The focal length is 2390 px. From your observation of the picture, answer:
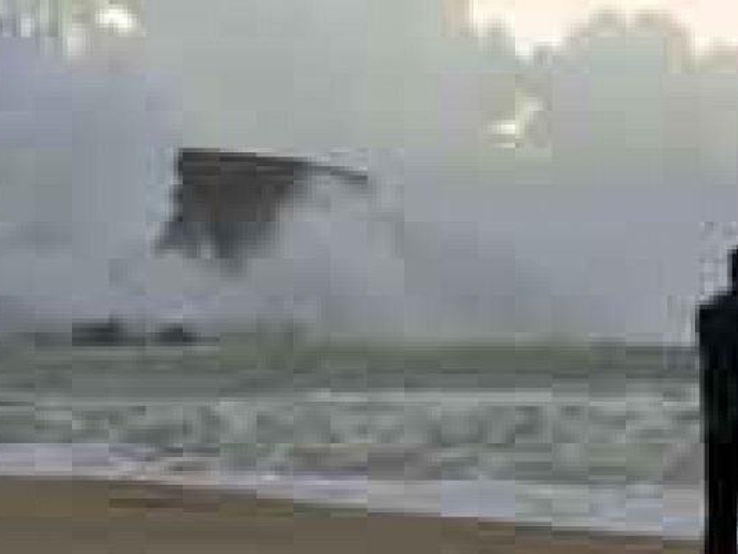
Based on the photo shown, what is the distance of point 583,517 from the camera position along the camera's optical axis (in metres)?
16.5

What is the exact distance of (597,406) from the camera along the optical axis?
37293mm

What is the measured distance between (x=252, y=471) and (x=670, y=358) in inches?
1651

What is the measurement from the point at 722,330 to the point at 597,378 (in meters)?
40.3

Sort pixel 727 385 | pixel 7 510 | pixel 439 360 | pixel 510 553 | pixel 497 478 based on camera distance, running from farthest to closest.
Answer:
pixel 439 360 > pixel 497 478 > pixel 7 510 > pixel 510 553 > pixel 727 385

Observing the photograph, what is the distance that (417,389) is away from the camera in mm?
44607

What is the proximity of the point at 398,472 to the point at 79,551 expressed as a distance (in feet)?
33.8

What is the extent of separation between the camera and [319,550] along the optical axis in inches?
506

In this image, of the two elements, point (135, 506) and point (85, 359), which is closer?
point (135, 506)

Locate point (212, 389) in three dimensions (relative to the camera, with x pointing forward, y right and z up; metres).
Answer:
(46.31, -3.03, -2.19)

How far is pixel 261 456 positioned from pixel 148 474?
4.22 meters

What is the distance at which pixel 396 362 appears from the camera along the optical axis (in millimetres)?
65638

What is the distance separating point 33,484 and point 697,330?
9.80 meters

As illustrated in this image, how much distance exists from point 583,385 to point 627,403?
24.9ft

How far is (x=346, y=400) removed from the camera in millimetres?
40717

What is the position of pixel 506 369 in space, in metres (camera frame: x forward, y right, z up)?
(57.98, 3.32, -2.23)

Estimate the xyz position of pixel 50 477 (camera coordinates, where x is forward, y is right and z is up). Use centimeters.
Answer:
(1969, -263, -165)

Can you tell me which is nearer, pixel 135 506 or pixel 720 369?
pixel 720 369

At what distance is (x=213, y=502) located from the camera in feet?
53.6

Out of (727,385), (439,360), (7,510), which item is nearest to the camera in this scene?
(727,385)

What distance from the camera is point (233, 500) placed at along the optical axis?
16.6m

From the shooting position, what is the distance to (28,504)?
15.7 meters

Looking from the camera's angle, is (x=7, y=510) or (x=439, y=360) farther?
(x=439, y=360)
